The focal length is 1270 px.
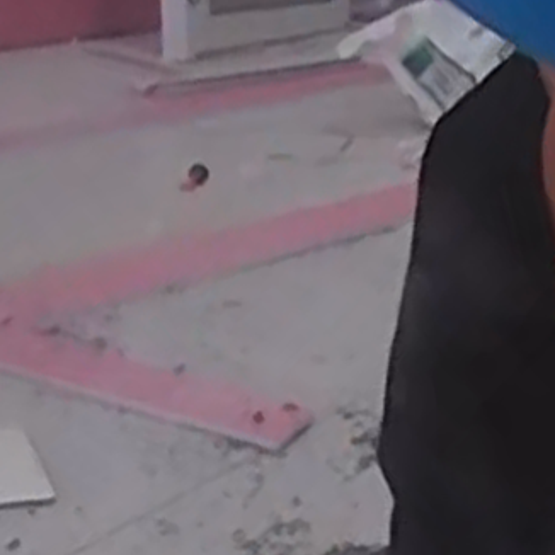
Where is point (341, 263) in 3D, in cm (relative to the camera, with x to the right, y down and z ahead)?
(7.6, -1.7, 153.7)

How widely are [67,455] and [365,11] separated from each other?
6.480ft

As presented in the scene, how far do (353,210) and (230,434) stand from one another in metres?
0.644

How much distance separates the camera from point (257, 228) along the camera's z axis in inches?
64.19

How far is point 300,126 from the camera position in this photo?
1.964 metres

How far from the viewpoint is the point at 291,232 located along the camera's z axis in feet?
5.359

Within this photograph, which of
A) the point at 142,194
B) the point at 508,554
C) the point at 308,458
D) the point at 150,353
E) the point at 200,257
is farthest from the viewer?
the point at 142,194

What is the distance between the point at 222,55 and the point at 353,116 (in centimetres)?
41.1

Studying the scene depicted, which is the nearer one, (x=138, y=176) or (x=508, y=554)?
(x=508, y=554)

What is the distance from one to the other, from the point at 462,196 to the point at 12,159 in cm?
122.8

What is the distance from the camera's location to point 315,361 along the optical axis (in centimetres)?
126.4

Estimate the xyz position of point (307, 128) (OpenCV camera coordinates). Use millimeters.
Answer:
(44, -225, 1967)

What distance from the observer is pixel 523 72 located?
575 millimetres

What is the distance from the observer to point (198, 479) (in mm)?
1056

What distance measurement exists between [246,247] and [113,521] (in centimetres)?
63.0

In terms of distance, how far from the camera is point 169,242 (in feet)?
5.048

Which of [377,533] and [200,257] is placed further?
[200,257]

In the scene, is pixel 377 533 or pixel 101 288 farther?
pixel 101 288

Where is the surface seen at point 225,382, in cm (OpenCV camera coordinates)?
(-5.0, 10.1, 121.8)

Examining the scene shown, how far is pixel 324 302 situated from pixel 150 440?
1.170ft

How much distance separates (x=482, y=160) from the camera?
0.592 metres

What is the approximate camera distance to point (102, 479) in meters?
1.031

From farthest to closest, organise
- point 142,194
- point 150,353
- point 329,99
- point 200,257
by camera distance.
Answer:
point 329,99, point 142,194, point 200,257, point 150,353
